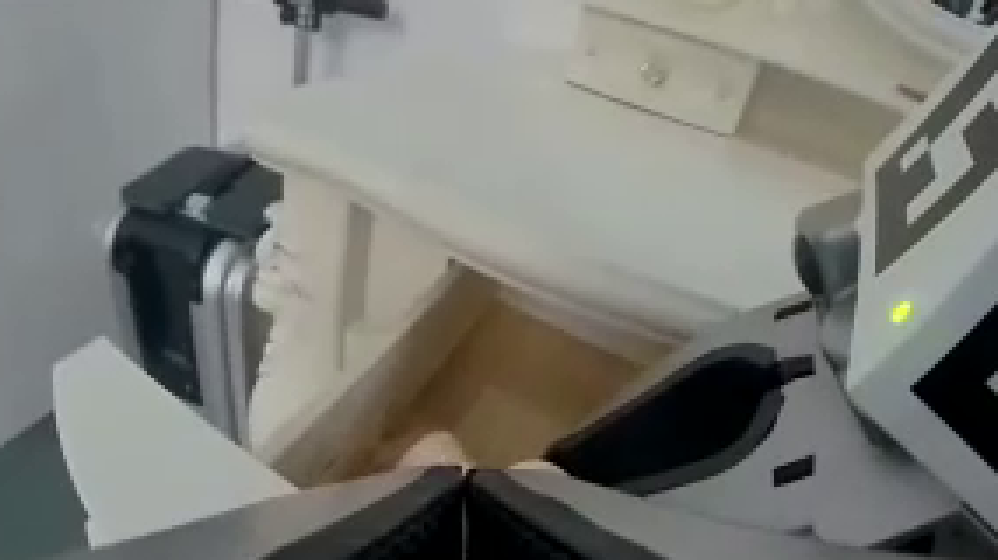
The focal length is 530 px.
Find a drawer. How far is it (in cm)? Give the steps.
Location: (656, 71)
Edges: (580, 44), (747, 99)
Size in pixels = sqrt((747 - 580)**2 + (99 - 44)**2) = 176 px
Physical size ~ 16.4 cm
Distance from the camera = focal length * physical size / size in pixels = 530 * 16.4 / 176 = 49.4 cm
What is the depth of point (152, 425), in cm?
15.8
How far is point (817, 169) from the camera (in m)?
0.442
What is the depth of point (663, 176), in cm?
34.9
